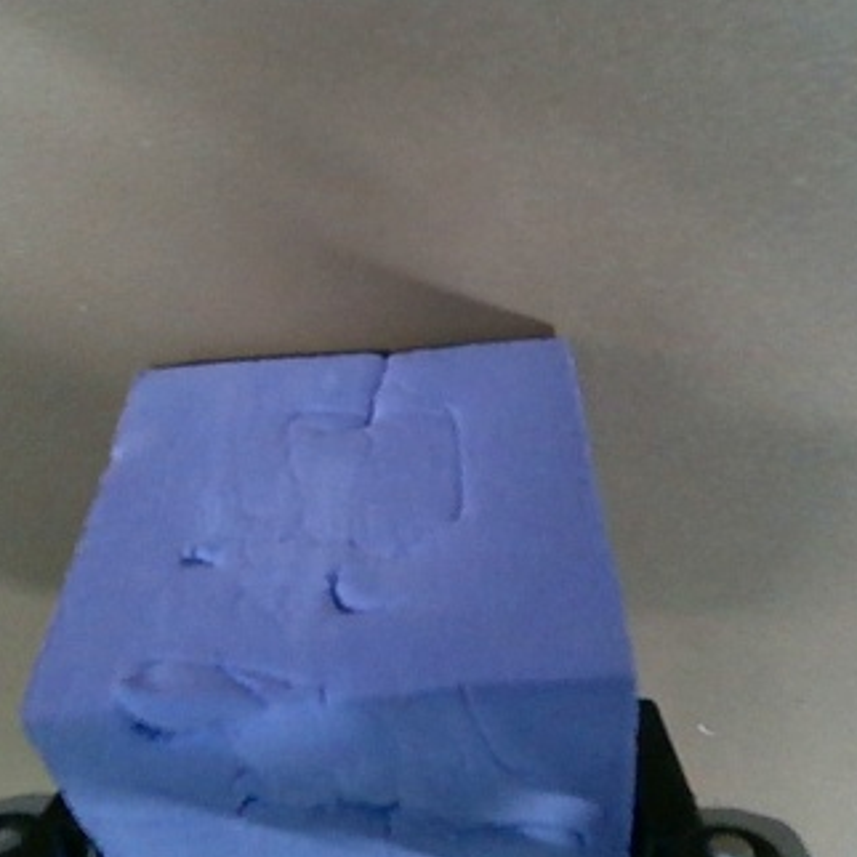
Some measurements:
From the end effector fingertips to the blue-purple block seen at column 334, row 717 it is 6.4 cm.
